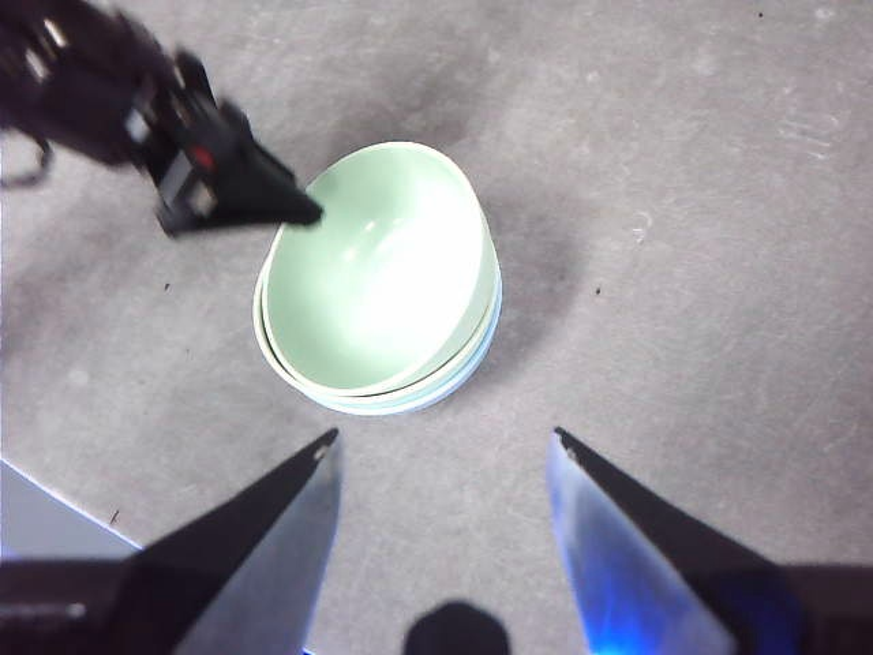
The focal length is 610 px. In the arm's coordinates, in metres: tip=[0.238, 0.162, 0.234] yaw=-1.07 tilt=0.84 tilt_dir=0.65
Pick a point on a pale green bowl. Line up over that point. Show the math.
Pale green bowl: at (379, 292)
Where the gripper would land: (511, 555)
Error right in the image ≈ -0.074 m
Error up in the image ≈ 0.152 m
Image right, in the arm's axes = (cos(yaw), sin(yaw)) = (cos(-1.07), sin(-1.07)) = (0.480, -0.877)
Image up, in the arm's axes = (-sin(yaw), cos(yaw)) = (0.877, 0.480)
Move = error right × image right + error up × image up = -0.074 × (0.480, -0.877) + 0.152 × (0.877, 0.480) = (0.098, 0.138) m
New position = tip + move = (0.238, 0.162) + (0.098, 0.138) = (0.336, 0.300) m
Distance to move = √(0.098² + 0.138²) = 0.169 m
Lined up before moving (within 0.02 m)? 0.169 ≥ 0.02, so no
